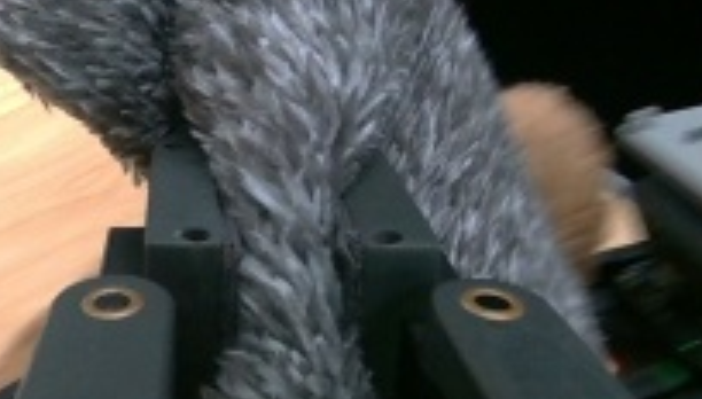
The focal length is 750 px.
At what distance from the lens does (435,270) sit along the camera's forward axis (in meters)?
0.087

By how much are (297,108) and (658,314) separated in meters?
0.221

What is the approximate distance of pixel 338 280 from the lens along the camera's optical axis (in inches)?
3.53

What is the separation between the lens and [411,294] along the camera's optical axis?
0.286 feet

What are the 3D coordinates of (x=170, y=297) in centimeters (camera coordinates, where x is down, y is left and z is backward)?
(1.0, 1.9, -7.7)

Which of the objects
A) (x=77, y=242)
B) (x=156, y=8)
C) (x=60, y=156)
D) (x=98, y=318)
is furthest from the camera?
(x=60, y=156)

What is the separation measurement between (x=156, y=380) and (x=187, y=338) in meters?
0.020

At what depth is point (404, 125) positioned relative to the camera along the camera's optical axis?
117mm

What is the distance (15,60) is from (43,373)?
0.068m

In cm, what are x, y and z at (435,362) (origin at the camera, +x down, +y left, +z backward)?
(1.7, -0.8, -7.8)

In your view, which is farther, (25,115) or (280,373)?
(25,115)

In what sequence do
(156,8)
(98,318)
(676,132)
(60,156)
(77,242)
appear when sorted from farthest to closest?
1. (60,156)
2. (77,242)
3. (676,132)
4. (156,8)
5. (98,318)

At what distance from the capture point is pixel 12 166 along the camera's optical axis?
349 mm

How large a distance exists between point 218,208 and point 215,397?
2.3cm

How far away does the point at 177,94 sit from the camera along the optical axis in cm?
10.7

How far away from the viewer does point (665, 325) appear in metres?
0.280

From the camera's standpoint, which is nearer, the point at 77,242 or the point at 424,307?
the point at 424,307

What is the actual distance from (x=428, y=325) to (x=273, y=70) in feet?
0.127

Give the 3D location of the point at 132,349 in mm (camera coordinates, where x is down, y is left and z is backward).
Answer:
(14, 20, -67)

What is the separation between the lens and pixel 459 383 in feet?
0.236

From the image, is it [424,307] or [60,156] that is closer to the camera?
[424,307]

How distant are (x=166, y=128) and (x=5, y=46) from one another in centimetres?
3.0

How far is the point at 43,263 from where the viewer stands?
1.031 feet
